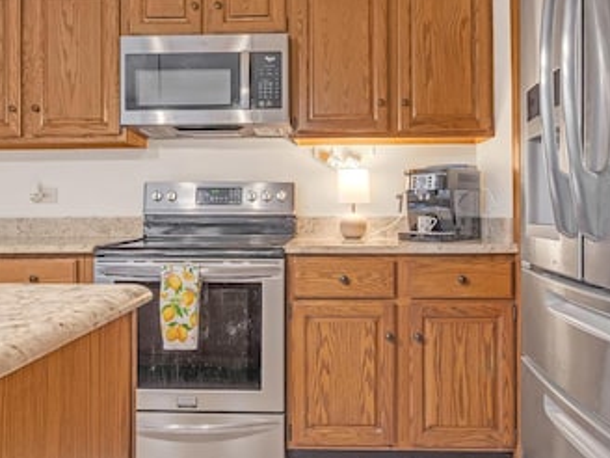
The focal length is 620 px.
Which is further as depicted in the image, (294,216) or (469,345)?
(294,216)

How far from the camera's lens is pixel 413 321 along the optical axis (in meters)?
2.55

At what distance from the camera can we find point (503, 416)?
255 centimetres

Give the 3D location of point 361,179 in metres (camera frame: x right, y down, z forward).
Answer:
(0.27, -0.24, 3.02)

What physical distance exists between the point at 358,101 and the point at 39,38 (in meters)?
1.53

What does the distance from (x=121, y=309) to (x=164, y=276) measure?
154 centimetres

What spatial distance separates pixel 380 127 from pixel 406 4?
57 centimetres

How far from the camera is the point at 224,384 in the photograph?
2573 millimetres

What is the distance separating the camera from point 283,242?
2.89 meters

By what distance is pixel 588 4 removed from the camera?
110 centimetres

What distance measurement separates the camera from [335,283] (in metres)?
2.56

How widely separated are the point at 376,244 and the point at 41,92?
1.72 meters

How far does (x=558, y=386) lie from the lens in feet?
4.55

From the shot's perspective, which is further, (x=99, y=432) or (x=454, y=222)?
(x=454, y=222)

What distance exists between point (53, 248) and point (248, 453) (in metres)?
1.17

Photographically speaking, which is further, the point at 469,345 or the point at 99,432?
the point at 469,345

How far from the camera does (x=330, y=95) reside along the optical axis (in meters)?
2.82

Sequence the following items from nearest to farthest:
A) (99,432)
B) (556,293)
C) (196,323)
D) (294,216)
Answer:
(99,432)
(556,293)
(196,323)
(294,216)

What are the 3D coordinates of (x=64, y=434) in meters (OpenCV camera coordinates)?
(-0.34, 0.28, 0.89)

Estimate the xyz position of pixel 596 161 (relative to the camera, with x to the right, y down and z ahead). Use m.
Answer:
(0.50, -0.12, 1.08)

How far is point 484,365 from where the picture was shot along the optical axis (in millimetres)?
2550

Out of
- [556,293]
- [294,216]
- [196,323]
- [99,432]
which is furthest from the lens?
[294,216]

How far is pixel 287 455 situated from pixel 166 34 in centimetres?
192
